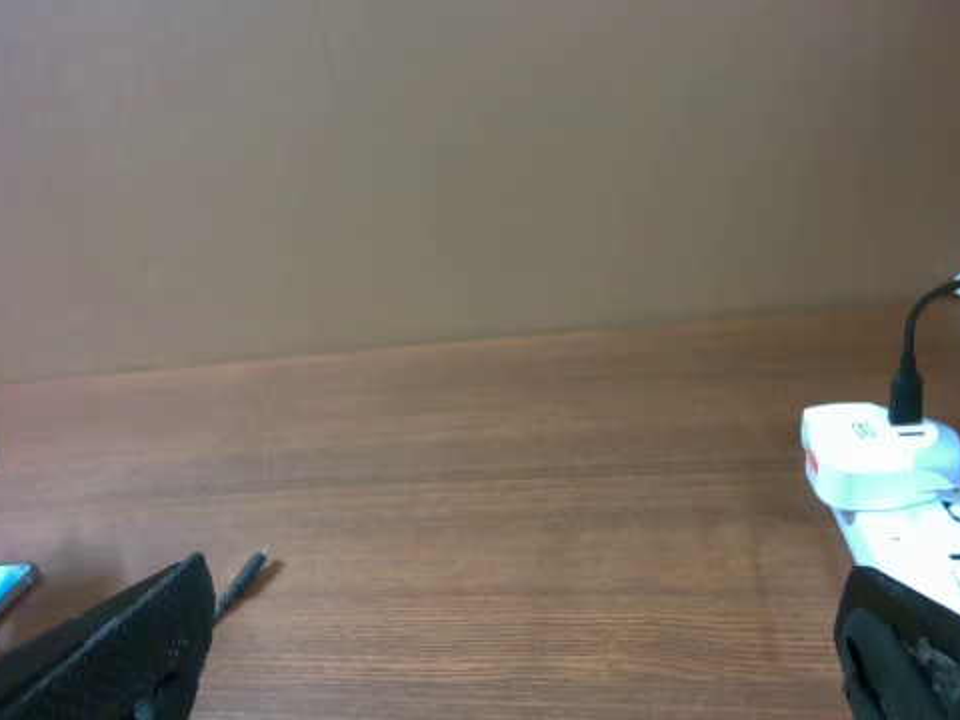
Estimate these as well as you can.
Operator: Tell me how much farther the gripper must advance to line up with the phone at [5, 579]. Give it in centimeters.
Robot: The phone at [5, 579] is 22.7 centimeters ahead.
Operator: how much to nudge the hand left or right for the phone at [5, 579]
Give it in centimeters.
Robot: 32.0 centimeters to the left, roughly.
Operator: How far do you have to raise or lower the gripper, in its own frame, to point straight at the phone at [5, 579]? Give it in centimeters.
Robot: Move 21.5 centimeters down.
